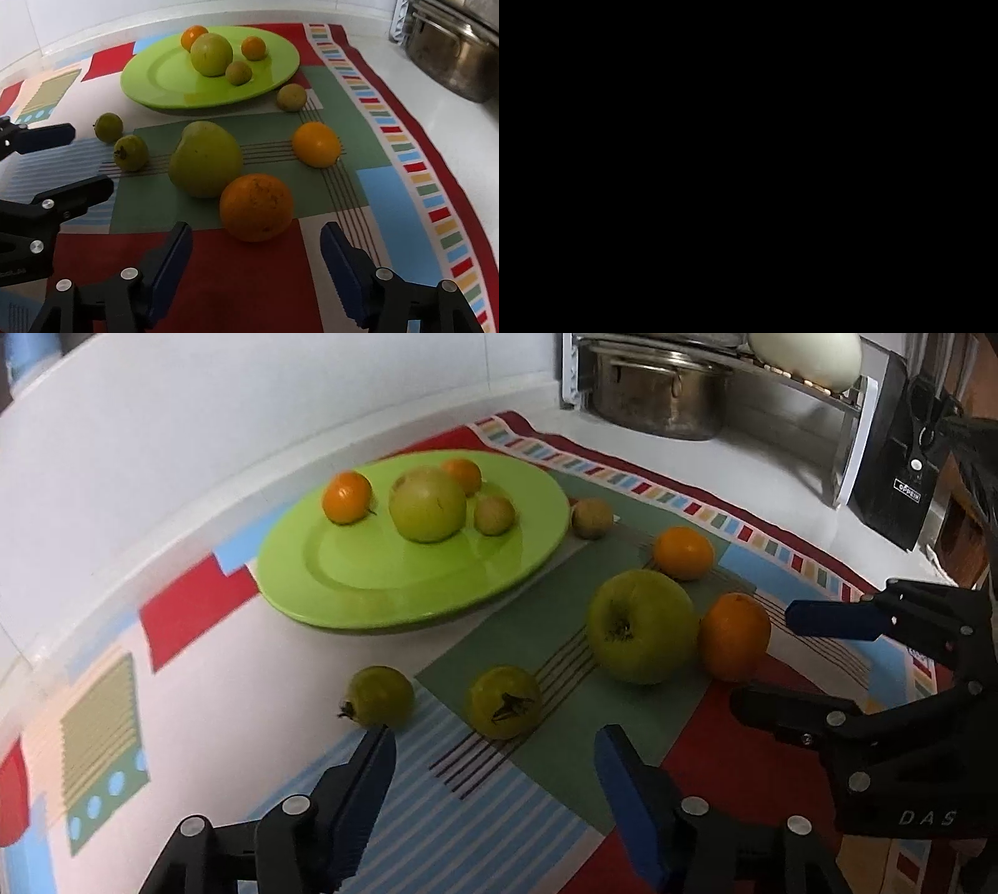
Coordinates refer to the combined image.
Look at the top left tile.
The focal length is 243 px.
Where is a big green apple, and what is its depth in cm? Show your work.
Location: (206, 164)
Opposite edges: (190, 196), (223, 128)
Apparent size = √((223 − 190)² + (196 − 128)²) = 76 px
True size ≈ 4.7 cm
Distance = focal length × true size ÷ apparent size = 243 × 4.7 ÷ 76 = 15.0 cm
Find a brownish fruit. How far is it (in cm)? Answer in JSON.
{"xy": [291, 97], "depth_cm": 21.5}
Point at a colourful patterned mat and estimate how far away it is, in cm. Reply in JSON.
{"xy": [213, 302], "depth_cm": 11.9}
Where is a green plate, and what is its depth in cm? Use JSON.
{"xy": [158, 78], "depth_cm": 26.7}
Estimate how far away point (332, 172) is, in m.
0.18
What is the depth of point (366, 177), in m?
0.18
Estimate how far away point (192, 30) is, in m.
0.29
